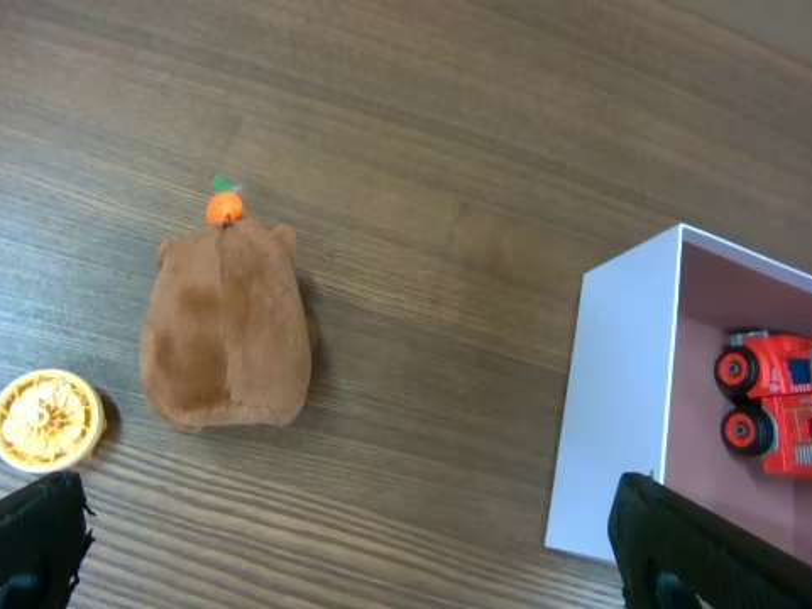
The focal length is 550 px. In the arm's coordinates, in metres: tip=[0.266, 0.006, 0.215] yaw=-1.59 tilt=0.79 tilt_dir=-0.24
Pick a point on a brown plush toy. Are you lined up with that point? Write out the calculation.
Brown plush toy: pixel (224, 340)
Going straight down, the gripper lands at: (258, 485)
Gap right in the image ≈ -0.025 m
Gap up in the image ≈ 0.064 m
Image right, in the arm's axes = (cos(yaw), sin(yaw)) = (cos(-1.59), sin(-1.59)) = (-0.019, -1.000)
Image up, in the arm's axes = (-sin(yaw), cos(yaw)) = (1.000, -0.019)
Move = gap right × image right + gap up × image up = -0.025 × (-0.019, -1.000) + 0.064 × (1.000, -0.019) = (0.064, 0.024) m
Target = tip + move = (0.266, 0.006) + (0.064, 0.024) = (0.330, 0.030) m
Length of the move = √(0.064² + 0.024²) = 0.068 m
Lined up (within 0.02 m)? 0.068 ≥ 0.02, so no
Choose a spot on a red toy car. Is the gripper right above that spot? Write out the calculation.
Red toy car: pixel (802, 422)
Going straight down, the gripper lands at: (258, 485)
Gap right in the image ≈ 0.333 m
Gap up in the image ≈ 0.040 m
Image right, in the arm's axes = (cos(yaw), sin(yaw)) = (cos(-1.59), sin(-1.59)) = (-0.019, -1.000)
Image up, in the arm's axes = (-sin(yaw), cos(yaw)) = (1.000, -0.019)
Move = gap right × image right + gap up × image up = 0.333 × (-0.019, -1.000) + 0.040 × (1.000, -0.019) = (0.034, -0.334) m
Target = tip + move = (0.266, 0.006) + (0.034, -0.334) = (0.300, -0.328) m
Length of the move = √(0.034² + (-0.334)²) = 0.336 m
Lined up (within 0.02 m)? 0.336 ≥ 0.02, so no
